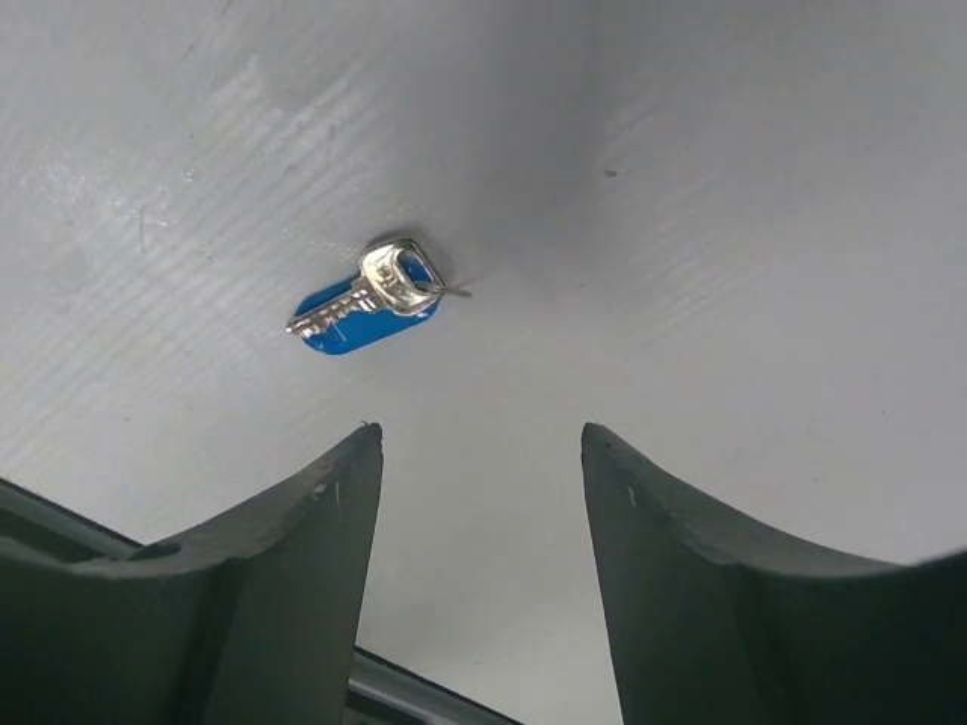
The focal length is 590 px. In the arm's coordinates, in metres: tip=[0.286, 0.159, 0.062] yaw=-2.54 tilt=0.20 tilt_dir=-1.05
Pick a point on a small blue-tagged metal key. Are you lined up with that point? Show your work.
Small blue-tagged metal key: pixel (398, 287)
Going straight down, the gripper lands at: (478, 325)
Error right in the image ~ -0.024 m
Error up in the image ~ 0.016 m
Image right, in the arm's axes = (cos(yaw), sin(yaw)) = (cos(-2.54), sin(-2.54)) = (-0.824, -0.566)
Image up, in the arm's axes = (-sin(yaw), cos(yaw)) = (0.566, -0.824)
Move = error right * image right + error up * image up = -0.024 * (-0.824, -0.566) + 0.016 * (0.566, -0.824) = (0.029, 0.000) m
Goal = tip + move = (0.286, 0.159) + (0.029, 0.000) = (0.315, 0.159) m
Distance to move = sqrt(0.029**2 + 0.000**2) = 0.029 m
Lined up (within 0.02 m)? 0.029 >= 0.02, so no
